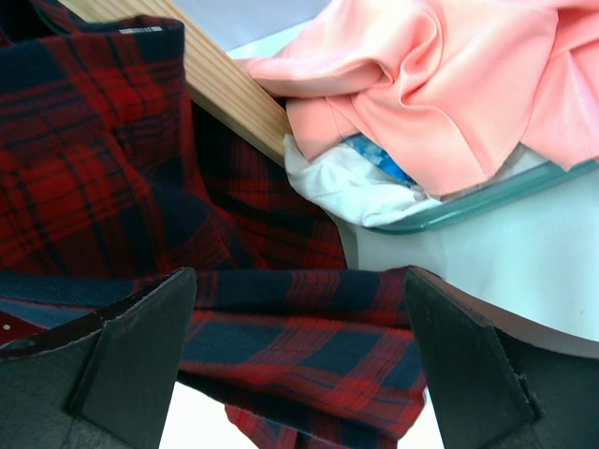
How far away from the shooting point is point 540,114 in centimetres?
24.9

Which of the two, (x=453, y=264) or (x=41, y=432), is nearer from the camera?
(x=41, y=432)

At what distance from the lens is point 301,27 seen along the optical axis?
57.6 cm

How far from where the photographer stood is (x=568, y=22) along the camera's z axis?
24.6cm

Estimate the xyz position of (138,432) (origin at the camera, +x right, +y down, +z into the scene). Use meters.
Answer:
(-0.045, 0.056, 0.099)

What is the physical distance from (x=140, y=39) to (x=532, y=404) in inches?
8.13

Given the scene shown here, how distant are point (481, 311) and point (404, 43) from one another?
0.768 feet

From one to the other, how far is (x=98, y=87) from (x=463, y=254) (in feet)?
1.010

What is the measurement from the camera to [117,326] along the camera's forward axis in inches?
3.46

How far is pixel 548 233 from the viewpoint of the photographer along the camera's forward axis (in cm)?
30.5

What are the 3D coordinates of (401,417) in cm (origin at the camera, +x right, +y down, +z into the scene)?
(7.6, 14.6, 28.1)

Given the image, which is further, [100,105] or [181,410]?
[181,410]

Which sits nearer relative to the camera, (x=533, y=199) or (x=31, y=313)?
(x=31, y=313)

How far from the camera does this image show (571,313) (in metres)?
0.280

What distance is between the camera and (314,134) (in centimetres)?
33.2

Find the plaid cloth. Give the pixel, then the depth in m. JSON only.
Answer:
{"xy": [282, 337], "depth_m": 0.193}

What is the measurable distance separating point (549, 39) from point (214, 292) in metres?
0.269

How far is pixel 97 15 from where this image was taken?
0.686ft
